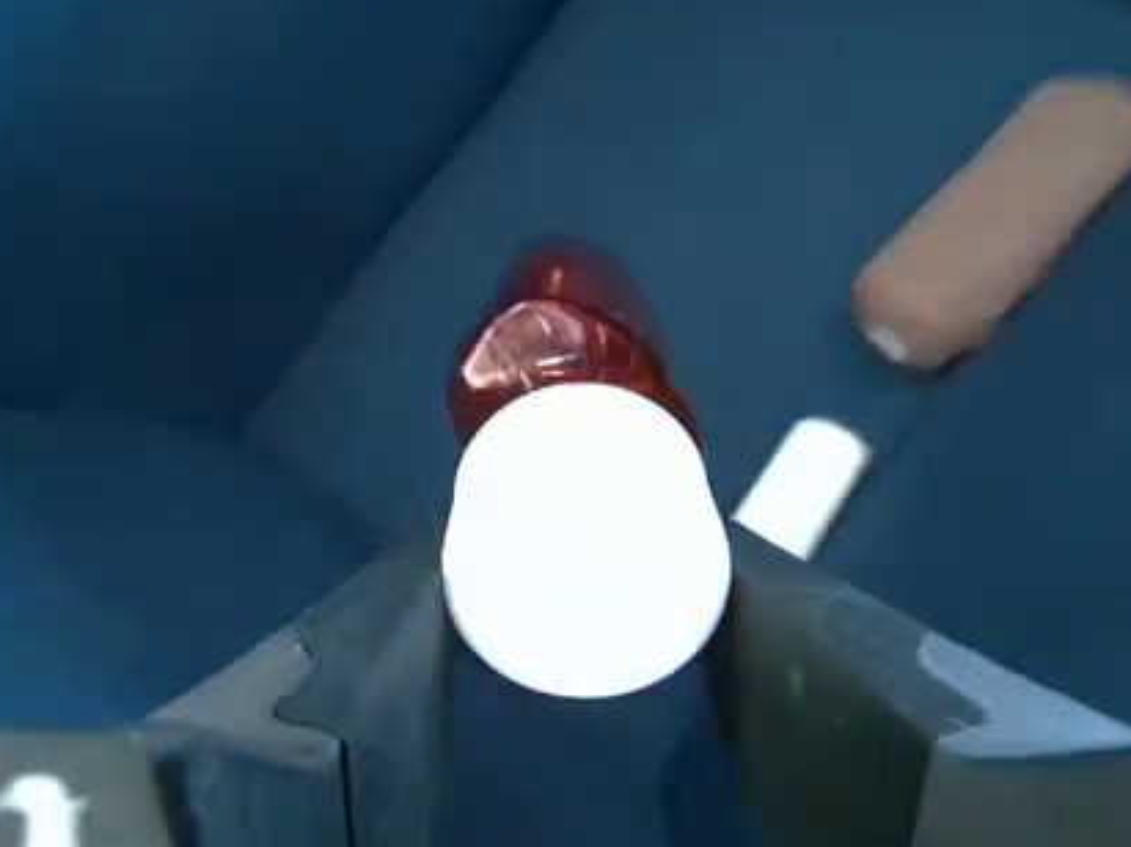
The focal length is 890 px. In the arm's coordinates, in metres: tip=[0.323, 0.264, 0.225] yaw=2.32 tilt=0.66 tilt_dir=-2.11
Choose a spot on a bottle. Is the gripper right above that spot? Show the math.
Bottle: at (587, 548)
Where the gripper would land: (587, 562)
Offset right in the picture ≈ 0.003 m
Offset up in the picture ≈ -0.001 m
Picture right, in the arm's axes = (cos(yaw), sin(yaw)) = (cos(2.32), sin(2.32)) = (-0.681, 0.732)
Picture up, in the arm's axes = (-sin(yaw), cos(yaw)) = (-0.732, -0.681)
Move = offset right × picture right + offset up × picture up = 0.003 × (-0.681, 0.732) + (-0.001) × (-0.732, -0.681) = (-0.001, 0.003) m
Goal = tip + move = (0.323, 0.264) + (-0.001, 0.003) = (0.322, 0.267) m
Length of the move = √((-0.001)² + 0.003²) = 0.003 m
Lined up (within 0.02 m)? 0.003 < 0.02, so yes
